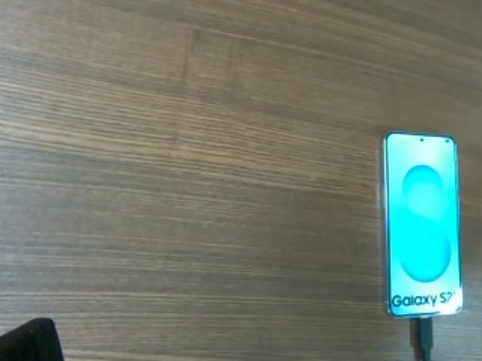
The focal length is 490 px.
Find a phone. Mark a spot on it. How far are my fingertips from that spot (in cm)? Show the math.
Where the fingertips would meet: pixel (296, 345), depth: about 9.5 cm
Phone: pixel (422, 176), depth: about 39.9 cm
Forward = object depth - fingertip depth = 39.9 - 9.5 = 30.4 cm
Right of the fingertips: about 10.0 cm
Down from the fingertips: about -3.0 cm
Distance = sqrt(forward^2 + right^2 + down^2) = sqrt(30.4^2 + 10.0^2 + (-3.0)^2) = 32.1 cm
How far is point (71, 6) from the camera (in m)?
0.319
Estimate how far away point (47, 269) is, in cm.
29.4
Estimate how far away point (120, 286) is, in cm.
30.9
